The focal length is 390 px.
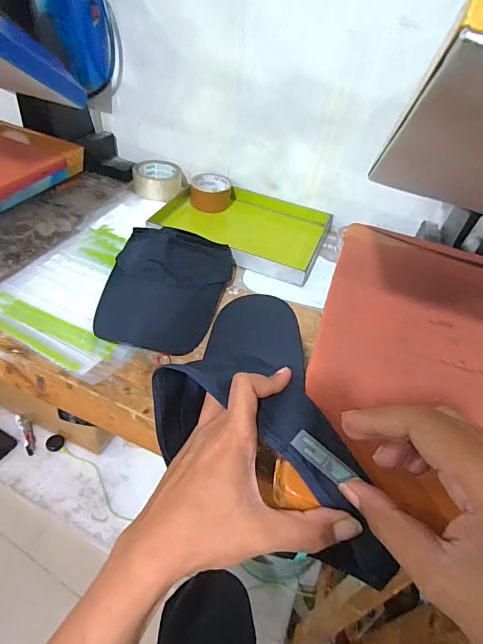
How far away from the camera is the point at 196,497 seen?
27.6cm

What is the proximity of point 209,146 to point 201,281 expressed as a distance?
0.35m

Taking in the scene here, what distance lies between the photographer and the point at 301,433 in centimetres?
28.6

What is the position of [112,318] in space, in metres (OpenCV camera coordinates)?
(-0.177, -0.006, 0.528)

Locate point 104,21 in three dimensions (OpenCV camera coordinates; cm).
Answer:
(-24.5, -53.8, 67.3)

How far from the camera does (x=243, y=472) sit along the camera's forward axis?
0.29 m

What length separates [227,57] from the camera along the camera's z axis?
2.170 ft

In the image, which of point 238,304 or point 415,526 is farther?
point 238,304

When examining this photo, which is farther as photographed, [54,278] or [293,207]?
[293,207]

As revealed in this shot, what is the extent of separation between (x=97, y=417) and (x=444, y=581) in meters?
0.45

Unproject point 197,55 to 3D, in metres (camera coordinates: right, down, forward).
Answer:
(-0.079, -0.472, 0.675)

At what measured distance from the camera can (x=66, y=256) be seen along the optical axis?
628 millimetres

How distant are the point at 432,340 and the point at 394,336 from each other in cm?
3.7

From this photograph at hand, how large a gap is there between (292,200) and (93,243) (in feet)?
1.33

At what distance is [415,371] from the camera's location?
1.163 feet

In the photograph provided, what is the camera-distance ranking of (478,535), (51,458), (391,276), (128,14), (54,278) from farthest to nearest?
(51,458)
(128,14)
(54,278)
(391,276)
(478,535)

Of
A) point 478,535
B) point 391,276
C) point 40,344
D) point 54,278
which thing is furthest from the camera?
point 54,278

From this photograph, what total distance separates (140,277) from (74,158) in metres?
0.23

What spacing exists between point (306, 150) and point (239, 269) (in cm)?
26.4

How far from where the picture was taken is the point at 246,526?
264 mm

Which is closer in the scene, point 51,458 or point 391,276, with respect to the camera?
point 391,276

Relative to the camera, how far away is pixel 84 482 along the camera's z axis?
3.447 ft

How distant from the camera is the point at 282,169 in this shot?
0.77m
